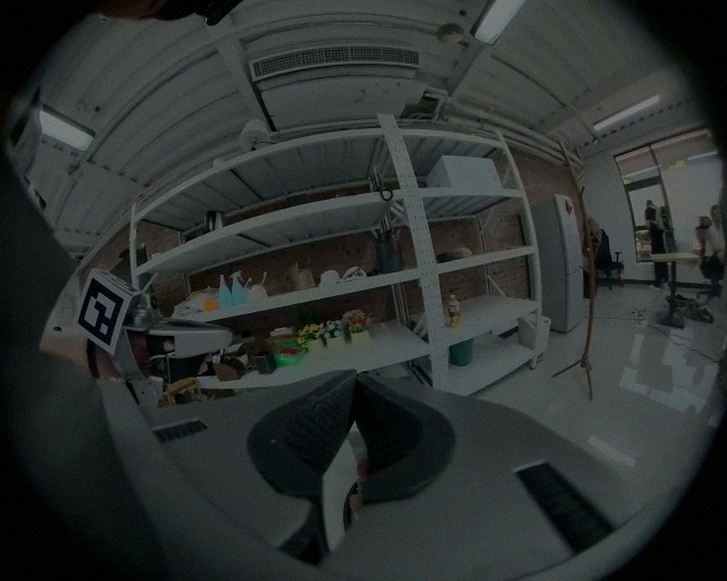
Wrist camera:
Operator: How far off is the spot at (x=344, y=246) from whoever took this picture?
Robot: 144 cm
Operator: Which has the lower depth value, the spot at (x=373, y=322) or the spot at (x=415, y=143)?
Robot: The spot at (x=415, y=143)
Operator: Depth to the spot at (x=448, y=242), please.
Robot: 151 cm
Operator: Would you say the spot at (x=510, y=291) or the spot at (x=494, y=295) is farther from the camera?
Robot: The spot at (x=510, y=291)
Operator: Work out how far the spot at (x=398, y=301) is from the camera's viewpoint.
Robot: 143 cm
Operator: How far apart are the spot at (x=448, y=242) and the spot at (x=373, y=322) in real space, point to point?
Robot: 105 cm
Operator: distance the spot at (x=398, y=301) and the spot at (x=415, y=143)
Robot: 119 cm
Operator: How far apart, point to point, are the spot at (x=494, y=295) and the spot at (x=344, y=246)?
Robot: 150 cm
